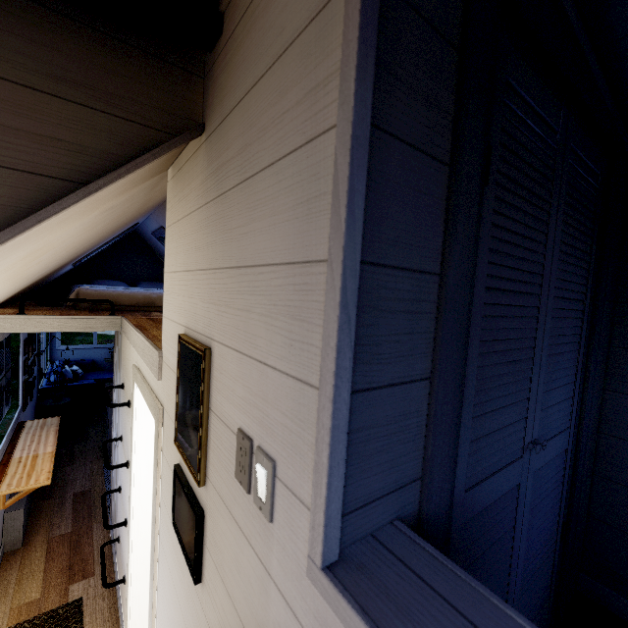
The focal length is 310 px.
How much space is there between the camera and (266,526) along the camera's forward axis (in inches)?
27.0

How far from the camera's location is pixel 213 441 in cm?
96

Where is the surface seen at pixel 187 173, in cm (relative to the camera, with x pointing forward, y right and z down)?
(125, -50, -56)

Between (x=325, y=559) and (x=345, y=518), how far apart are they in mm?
69

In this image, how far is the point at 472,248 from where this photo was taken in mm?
690

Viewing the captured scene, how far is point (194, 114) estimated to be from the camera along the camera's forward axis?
1.08 m

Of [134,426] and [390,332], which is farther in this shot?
[134,426]

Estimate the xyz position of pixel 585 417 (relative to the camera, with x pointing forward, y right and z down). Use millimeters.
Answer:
(1372, 1186, 452)

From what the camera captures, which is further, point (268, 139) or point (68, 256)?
point (68, 256)

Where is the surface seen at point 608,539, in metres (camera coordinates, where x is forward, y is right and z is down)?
(1.56, 1.46, 1.12)

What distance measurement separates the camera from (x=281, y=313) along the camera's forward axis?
25.5 inches

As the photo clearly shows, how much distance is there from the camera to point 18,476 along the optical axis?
312 cm

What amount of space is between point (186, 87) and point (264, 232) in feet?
2.44

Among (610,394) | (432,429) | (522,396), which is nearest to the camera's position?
(432,429)

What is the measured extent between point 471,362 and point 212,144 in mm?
1005

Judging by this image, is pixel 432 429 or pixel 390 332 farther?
pixel 432 429

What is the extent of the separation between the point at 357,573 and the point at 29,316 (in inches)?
132

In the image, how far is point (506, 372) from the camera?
90 cm

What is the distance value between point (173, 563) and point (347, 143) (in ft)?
5.64

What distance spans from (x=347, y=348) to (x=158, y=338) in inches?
74.4

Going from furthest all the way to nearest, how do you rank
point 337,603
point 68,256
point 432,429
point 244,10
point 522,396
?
point 68,256, point 522,396, point 244,10, point 432,429, point 337,603

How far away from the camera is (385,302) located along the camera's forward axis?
56 cm

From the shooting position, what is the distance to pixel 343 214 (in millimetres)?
476
